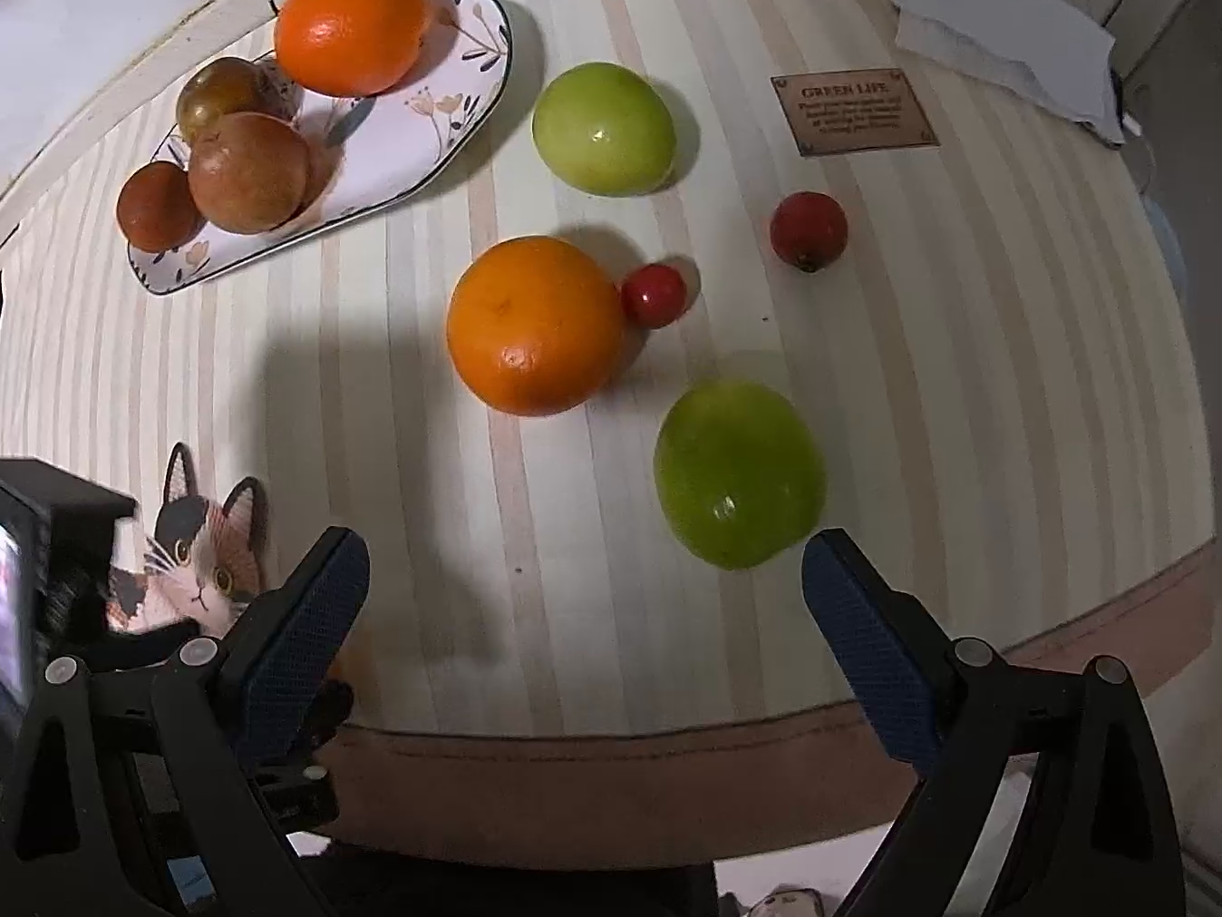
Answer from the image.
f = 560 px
Query: Suppose the picture is drawn on a screen starting at its bottom row. Which shows up first, the bright orange at (534,319) or the green fruit at (735,458)?
Result: the green fruit
Query: If you listed the objects in the order a Hebrew reader scans a line, which comes last, the bright orange at (534,319) or the green fruit at (735,458)?
Result: the bright orange
Query: Which is horizontally closer to the image's left edge, the green fruit at (735,458) or the bright orange at (534,319)?
Result: the bright orange
